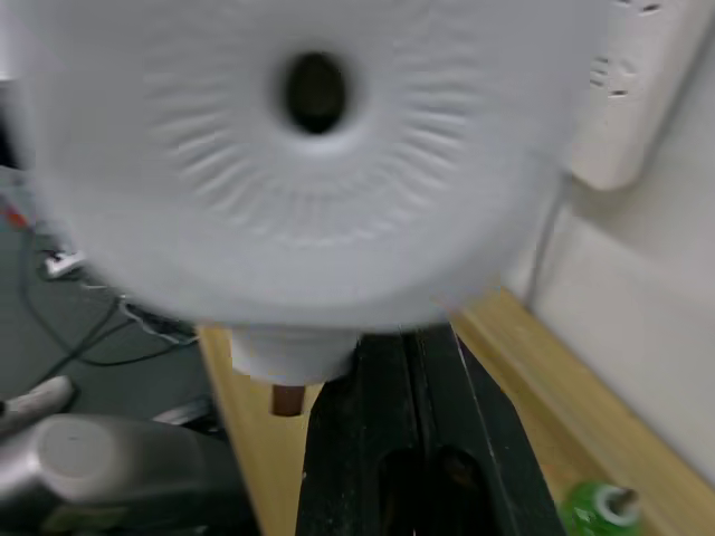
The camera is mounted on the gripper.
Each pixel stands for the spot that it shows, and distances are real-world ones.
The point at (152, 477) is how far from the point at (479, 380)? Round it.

Approximately 16 in

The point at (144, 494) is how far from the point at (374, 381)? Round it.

Approximately 16 in

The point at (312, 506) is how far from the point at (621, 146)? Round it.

Approximately 12 in

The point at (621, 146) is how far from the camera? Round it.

Approximately 11 in

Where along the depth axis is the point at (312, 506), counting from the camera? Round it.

Approximately 2 in

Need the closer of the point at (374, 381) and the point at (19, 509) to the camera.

The point at (374, 381)

